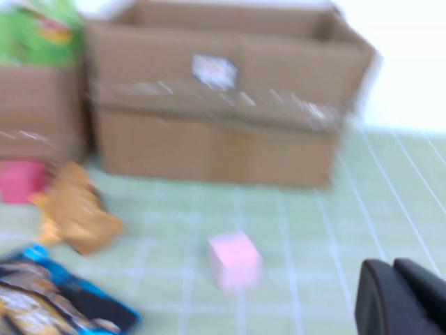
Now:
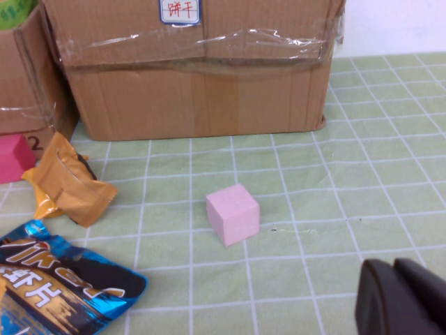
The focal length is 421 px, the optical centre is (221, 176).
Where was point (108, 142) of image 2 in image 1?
[120, 176]
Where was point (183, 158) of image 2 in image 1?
[191, 200]
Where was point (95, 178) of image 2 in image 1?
[103, 210]
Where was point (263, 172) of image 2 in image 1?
[266, 222]
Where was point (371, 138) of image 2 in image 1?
[373, 202]
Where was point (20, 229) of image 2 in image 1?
[22, 252]
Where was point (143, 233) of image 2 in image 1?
[142, 269]
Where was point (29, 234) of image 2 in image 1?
[31, 258]
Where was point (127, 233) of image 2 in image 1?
[126, 267]
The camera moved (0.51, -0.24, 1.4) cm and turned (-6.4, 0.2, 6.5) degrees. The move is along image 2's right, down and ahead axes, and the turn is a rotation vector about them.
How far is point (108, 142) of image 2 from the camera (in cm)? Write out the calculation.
In image 1: (120, 176)
Lens distortion: small
Without the rotation = (120, 176) rotated by (6.4, -0.2, -6.5) degrees = (116, 140)
Parallax in x = 116 - 108 = 8 px, too small to triangulate
Depth by eye ≈ 51.3 cm
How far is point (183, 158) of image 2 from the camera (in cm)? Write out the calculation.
In image 1: (191, 200)
Lens distortion: small
Without the rotation = (191, 200) rotated by (6.4, -0.2, -6.5) degrees = (190, 156)
Parallax in x = 190 - 183 = 7 px, too small to triangulate
Depth by eye ≈ 48.5 cm
